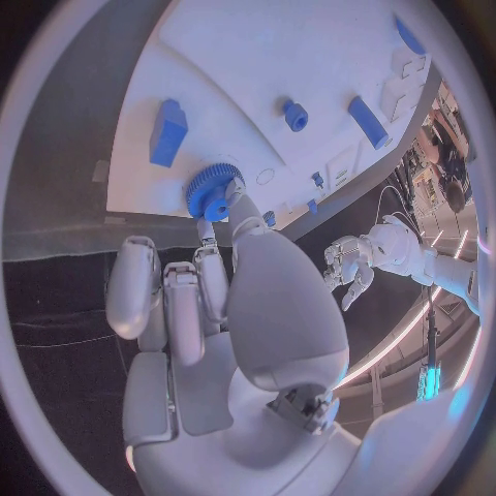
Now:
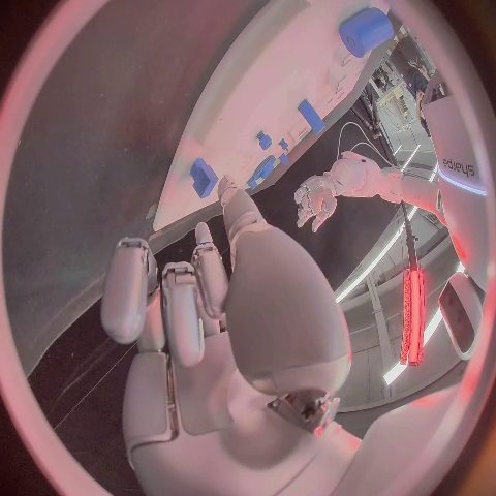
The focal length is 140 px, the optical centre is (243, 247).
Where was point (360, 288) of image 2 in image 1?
[363, 377]
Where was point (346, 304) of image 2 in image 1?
[346, 391]
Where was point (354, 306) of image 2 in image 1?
[354, 394]
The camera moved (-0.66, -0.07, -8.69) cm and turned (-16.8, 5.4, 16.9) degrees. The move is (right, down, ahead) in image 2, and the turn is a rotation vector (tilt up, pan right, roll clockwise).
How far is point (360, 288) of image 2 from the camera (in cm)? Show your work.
Same point in image 1: (363, 377)
Lens distortion: too large to triangulate
Depth ≈ 240.2 cm
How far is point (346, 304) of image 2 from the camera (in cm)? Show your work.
Same point in image 1: (346, 391)
Lens distortion: too large to triangulate
Depth ≈ 250.0 cm
